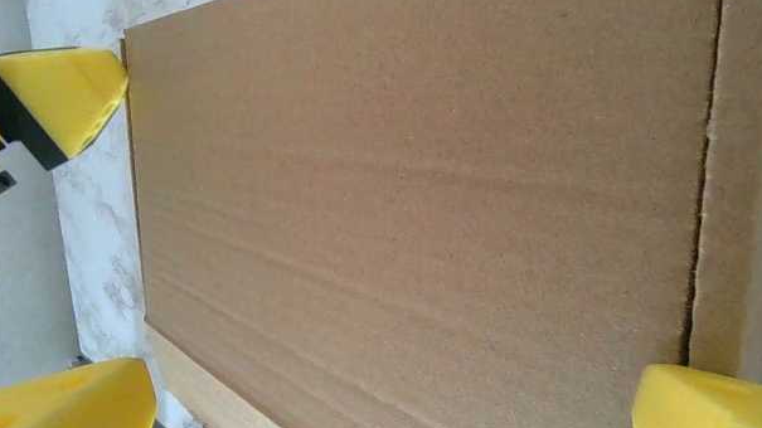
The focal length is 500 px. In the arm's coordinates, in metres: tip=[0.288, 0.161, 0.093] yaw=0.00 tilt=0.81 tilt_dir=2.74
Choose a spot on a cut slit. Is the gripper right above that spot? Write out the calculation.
Cut slit: at (705, 142)
Where the gripper would land: (505, 327)
Gap right in the image ≈ 0.039 m
Gap up in the image ≈ 0.046 m
Image right, in the arm's axes = (cos(yaw), sin(yaw)) = (cos(0.00), sin(0.00)) = (1.000, 0.000)
Image up, in the arm's axes = (-sin(yaw), cos(yaw)) = (0.000, 1.000)
Move = gap right × image right + gap up × image up = 0.039 × (1.000, 0.000) + 0.046 × (0.000, 1.000) = (0.039, 0.046) m
Target = tip + move = (0.288, 0.161) + (0.039, 0.046) = (0.327, 0.207) m
Distance to move = √(0.039² + 0.046²) = 0.060 m
Lined up (within 0.02 m)? 0.060 ≥ 0.02, so no
